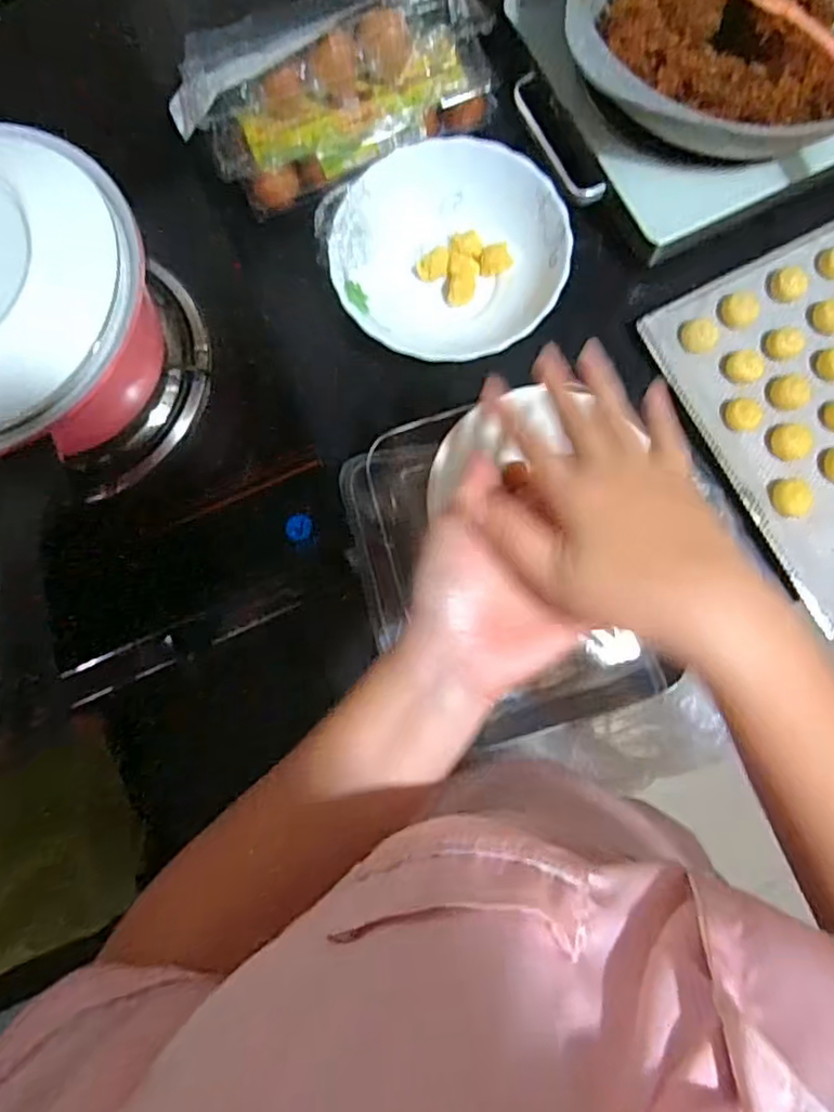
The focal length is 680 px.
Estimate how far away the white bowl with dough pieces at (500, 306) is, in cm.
58.6
